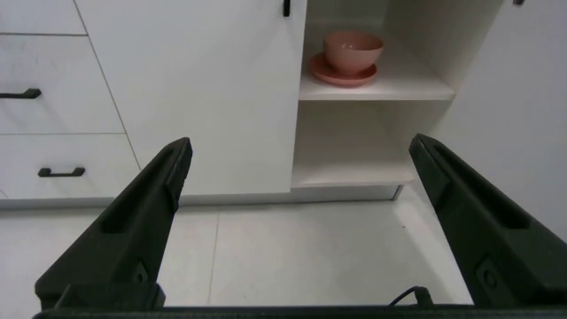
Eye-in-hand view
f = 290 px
How much larger is the depth of the spot at pixel <322, 120> than that of the spot at pixel <103, 142>?
1) 57 cm
2) 34 cm
Answer: 2
Does the camera see the spot at pixel <20, 259> from a shorter distance than the spot at pixel <221, 62>?
1) No
2) Yes
Answer: 1
What's the distance between the spot at pixel <20, 259> and the spot at pixel <253, 222>?
1) 85 cm
2) 60 cm
Answer: 2
